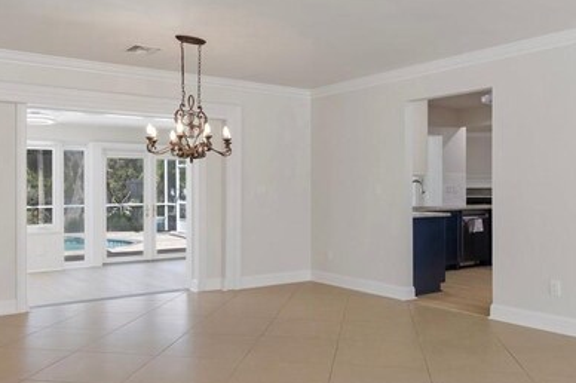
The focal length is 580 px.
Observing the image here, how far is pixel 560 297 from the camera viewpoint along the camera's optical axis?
4.83 meters

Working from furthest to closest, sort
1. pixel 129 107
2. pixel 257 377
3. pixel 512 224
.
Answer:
pixel 129 107 → pixel 512 224 → pixel 257 377

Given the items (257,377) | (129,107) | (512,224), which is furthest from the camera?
(129,107)

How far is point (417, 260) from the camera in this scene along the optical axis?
6452 mm

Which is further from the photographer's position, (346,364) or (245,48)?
(245,48)

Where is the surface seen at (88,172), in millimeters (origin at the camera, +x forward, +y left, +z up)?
(9548, 3329, 310)

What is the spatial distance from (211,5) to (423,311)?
140 inches

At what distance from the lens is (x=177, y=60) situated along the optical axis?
573cm

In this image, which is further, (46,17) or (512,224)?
(512,224)

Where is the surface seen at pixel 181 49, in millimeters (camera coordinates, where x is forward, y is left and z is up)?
(5264, 975, 1302)

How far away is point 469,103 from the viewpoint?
9.11 meters

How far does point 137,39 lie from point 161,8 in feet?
3.07

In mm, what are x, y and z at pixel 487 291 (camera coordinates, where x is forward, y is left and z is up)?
(6781, -2331, -1170)

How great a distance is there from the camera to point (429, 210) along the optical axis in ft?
27.6

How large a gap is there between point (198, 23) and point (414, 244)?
11.2 ft

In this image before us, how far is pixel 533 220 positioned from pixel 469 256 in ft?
12.3

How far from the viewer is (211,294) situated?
6.57 m

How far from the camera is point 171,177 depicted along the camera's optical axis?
10575 mm

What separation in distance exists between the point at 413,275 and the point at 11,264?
417 centimetres

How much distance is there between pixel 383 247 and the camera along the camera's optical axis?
652 centimetres

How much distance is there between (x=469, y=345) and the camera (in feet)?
14.8

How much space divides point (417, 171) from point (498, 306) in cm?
315

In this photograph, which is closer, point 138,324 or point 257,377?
point 257,377
